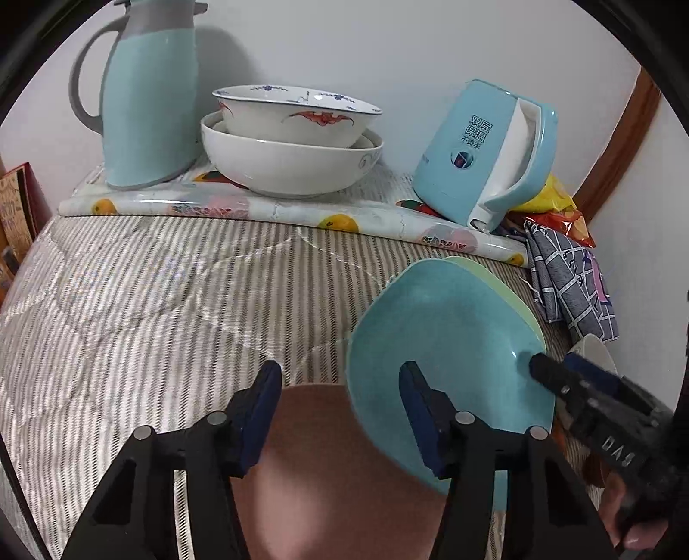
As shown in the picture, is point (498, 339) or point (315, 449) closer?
point (315, 449)

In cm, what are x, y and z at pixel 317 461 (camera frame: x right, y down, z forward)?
(-1.2, 8.9, 12.6)

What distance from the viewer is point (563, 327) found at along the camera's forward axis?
279 millimetres

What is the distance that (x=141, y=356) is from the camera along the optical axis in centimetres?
13.5

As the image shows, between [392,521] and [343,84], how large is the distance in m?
0.458

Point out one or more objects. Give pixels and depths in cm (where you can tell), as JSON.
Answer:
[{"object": "pink plate", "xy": [336, 469], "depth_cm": 12.6}, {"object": "blue plate", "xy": [448, 344], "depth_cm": 15.6}, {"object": "blue thermos jug", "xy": [146, 90]}, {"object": "green plate", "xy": [495, 280], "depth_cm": 22.8}, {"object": "rolled mat", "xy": [275, 211], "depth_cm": 22.2}, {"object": "striped quilted cover", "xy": [128, 293], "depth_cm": 15.5}]

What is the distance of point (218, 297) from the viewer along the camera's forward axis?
17.7 centimetres

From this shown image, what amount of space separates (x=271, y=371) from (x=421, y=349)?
0.088 meters

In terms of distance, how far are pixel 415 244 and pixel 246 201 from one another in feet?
0.579

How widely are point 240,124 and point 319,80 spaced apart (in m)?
0.180

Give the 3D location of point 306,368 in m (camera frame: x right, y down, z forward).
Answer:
(-0.021, 0.044, 0.166)

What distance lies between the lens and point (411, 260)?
0.254 m

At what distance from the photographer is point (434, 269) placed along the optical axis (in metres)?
0.162

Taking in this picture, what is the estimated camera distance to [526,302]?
27.9 cm

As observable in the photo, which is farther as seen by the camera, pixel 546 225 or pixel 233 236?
pixel 546 225

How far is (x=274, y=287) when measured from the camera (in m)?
0.195

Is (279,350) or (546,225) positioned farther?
(546,225)

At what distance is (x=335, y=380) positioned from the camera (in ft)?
0.544
